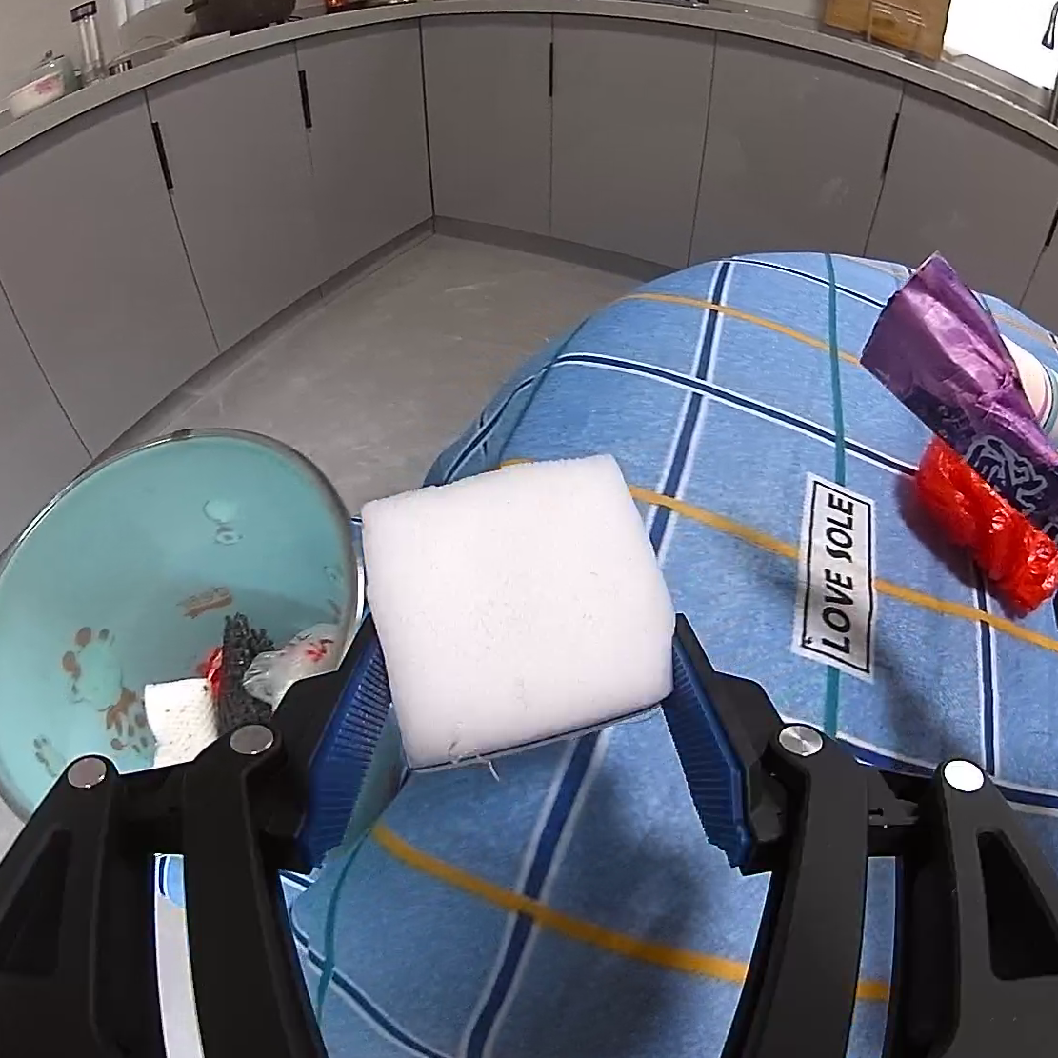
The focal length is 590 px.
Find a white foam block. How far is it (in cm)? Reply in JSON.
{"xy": [519, 602], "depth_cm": 10.5}
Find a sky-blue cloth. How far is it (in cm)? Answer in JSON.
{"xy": [550, 924], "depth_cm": 13.3}
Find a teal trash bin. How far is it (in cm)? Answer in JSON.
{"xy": [111, 597], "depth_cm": 29.6}
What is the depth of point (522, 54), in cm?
121.2
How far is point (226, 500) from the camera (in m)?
0.311
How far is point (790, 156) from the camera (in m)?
1.086
